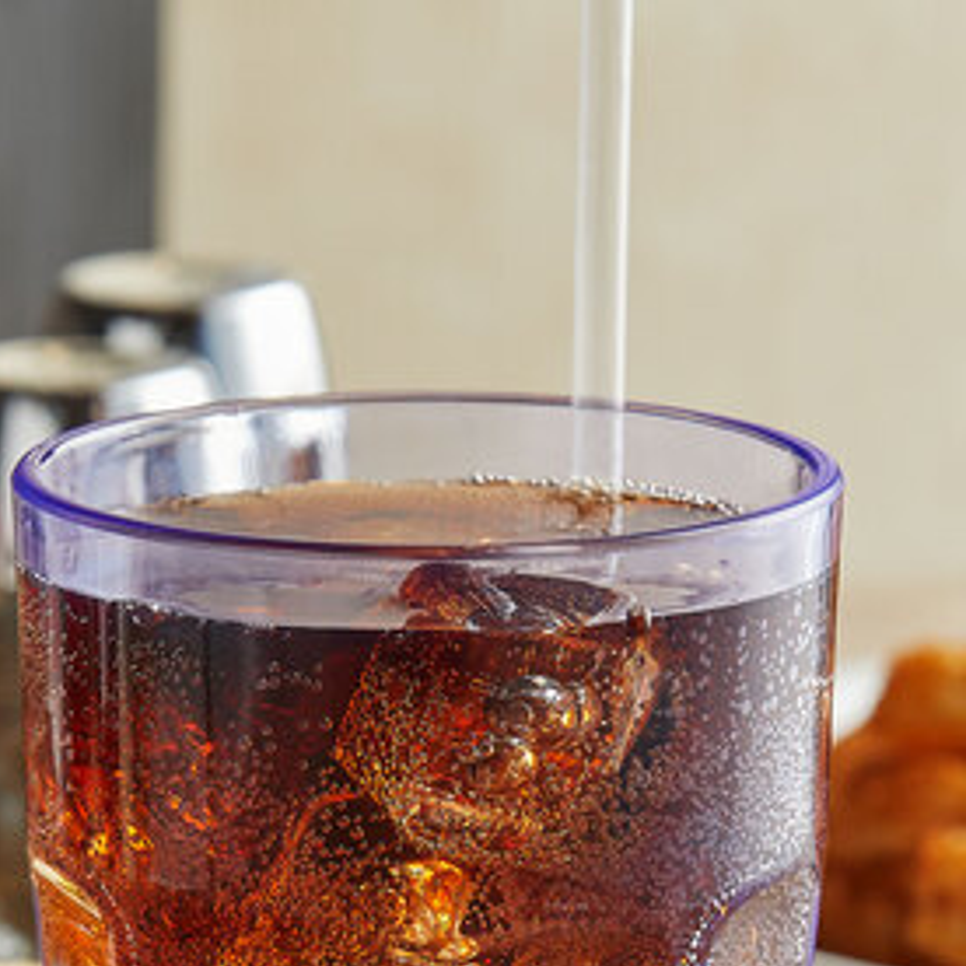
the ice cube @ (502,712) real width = 3.0 cm
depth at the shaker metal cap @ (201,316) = 90.0 cm
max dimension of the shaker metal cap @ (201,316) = 4.4 cm
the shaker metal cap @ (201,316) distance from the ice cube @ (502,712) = 37.1 cm
